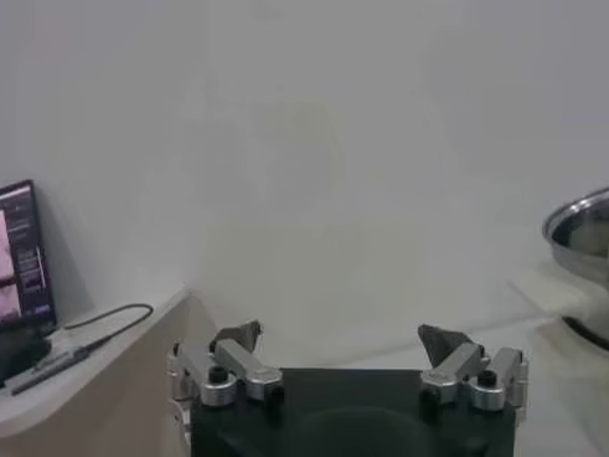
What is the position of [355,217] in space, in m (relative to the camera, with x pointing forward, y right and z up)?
(0.660, 0.083, 0.017)

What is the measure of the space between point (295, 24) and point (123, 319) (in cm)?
51.2

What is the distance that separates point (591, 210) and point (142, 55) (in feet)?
2.276

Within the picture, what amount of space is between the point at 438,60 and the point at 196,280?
0.534 metres

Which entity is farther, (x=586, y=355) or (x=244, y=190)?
(x=244, y=190)

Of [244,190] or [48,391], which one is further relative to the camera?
[244,190]

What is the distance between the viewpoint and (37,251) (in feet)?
2.431

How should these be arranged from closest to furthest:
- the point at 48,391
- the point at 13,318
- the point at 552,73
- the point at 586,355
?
the point at 586,355 → the point at 48,391 → the point at 552,73 → the point at 13,318

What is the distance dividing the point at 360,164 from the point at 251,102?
20.4 cm

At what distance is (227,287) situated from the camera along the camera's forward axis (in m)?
0.719

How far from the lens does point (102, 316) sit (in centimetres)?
65.3

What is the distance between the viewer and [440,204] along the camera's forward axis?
24.86 inches

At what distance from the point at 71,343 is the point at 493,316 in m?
0.615

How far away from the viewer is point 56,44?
724mm

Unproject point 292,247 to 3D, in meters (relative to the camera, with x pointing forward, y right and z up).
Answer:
(0.687, -0.020, -0.032)

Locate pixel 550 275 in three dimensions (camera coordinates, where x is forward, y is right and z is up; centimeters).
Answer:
(33.8, 21.0, -4.0)

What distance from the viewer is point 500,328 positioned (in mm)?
621

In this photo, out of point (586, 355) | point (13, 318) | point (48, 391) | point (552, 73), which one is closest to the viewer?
point (586, 355)

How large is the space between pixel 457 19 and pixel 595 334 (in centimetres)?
48.5

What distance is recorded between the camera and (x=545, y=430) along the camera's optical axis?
1.380 ft

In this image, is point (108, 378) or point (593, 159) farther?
point (108, 378)

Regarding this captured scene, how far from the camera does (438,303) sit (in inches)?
25.55

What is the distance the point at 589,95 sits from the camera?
0.568 metres
